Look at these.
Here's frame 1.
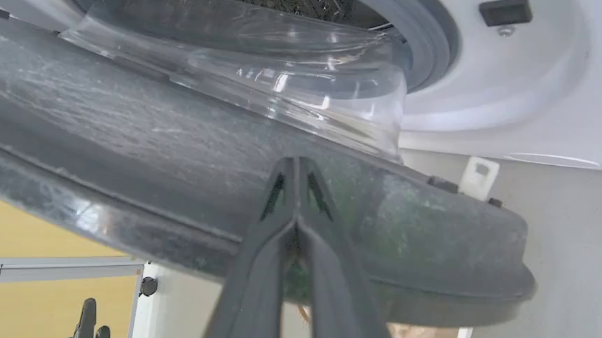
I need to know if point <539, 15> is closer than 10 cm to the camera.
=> No
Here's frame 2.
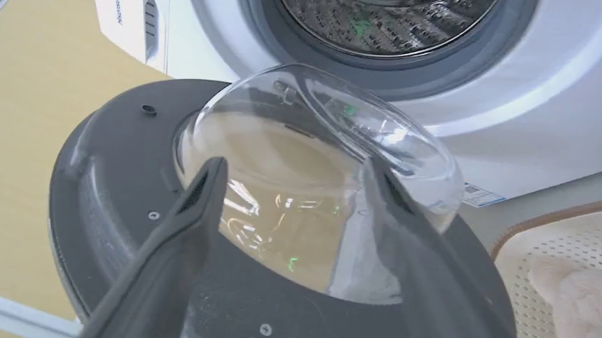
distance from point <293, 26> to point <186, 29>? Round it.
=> Around 16 cm.
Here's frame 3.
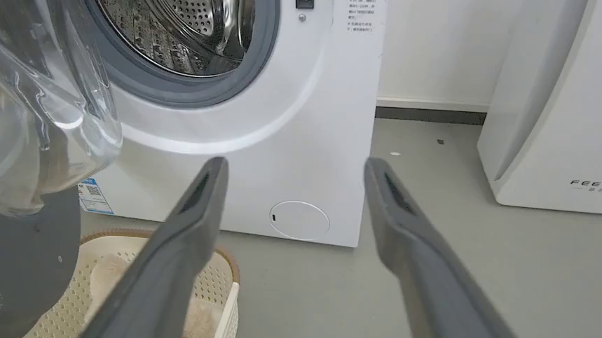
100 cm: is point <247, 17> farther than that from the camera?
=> No
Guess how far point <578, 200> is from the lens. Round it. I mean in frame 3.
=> The depth is 73 cm.
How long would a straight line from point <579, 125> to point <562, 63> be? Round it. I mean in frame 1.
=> 13 cm or so.
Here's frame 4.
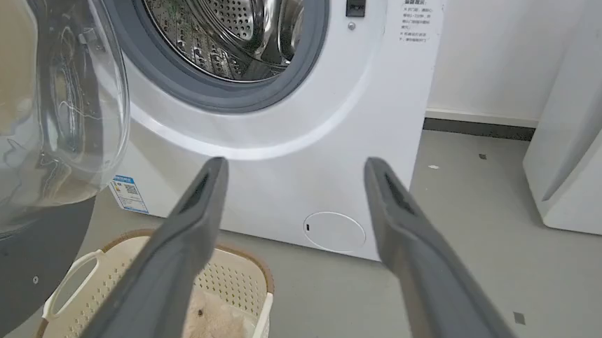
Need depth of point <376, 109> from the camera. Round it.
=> The depth is 46 cm.
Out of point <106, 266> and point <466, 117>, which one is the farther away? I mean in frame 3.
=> The farther one is point <466, 117>.
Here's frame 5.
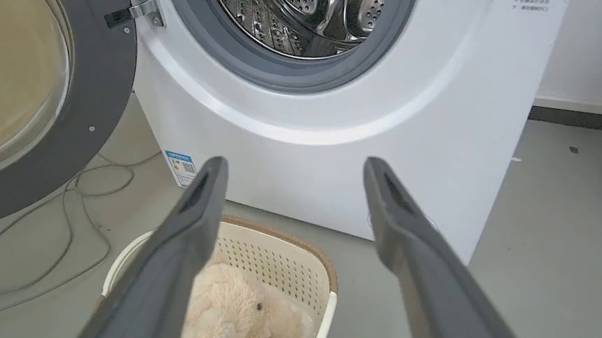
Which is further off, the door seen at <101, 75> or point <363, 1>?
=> Point <363, 1>.
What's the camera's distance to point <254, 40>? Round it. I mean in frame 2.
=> I'd estimate 50 cm.
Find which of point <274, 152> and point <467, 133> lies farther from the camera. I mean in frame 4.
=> Point <467, 133> is deeper.
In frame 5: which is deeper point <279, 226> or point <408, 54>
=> Point <279, 226>.
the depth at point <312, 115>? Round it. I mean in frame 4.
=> 51 cm.
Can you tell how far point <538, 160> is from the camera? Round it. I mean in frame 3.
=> About 68 cm from the camera.
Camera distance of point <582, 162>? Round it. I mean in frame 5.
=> Roughly 78 cm.
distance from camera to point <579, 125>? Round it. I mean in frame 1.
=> Roughly 30 cm.
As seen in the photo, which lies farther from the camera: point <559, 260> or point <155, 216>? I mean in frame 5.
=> Point <155, 216>, I'd say.
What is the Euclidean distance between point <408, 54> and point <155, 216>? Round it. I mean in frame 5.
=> About 64 cm.
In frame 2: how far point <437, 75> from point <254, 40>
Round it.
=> Straight line: 27 cm.
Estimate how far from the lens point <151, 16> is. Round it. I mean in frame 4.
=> Point <151, 16> sits about 57 cm away.
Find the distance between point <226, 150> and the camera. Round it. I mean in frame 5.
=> Roughly 63 cm.
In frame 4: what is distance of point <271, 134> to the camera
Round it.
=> Approximately 55 cm.
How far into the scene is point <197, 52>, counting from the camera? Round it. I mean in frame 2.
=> Close to 55 cm.
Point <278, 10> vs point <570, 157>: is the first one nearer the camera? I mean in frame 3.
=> Yes
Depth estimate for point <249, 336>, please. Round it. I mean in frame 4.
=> Roughly 50 cm from the viewpoint.
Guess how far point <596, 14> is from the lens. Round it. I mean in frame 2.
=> Around 34 cm.
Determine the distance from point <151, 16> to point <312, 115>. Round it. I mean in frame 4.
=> About 33 cm apart.
